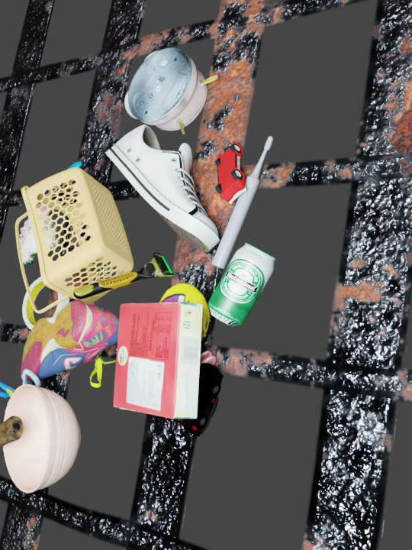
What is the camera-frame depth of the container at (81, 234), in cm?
107.2
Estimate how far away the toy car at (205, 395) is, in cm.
89.4
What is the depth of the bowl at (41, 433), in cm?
102.3
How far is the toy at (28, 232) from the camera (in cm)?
120.1
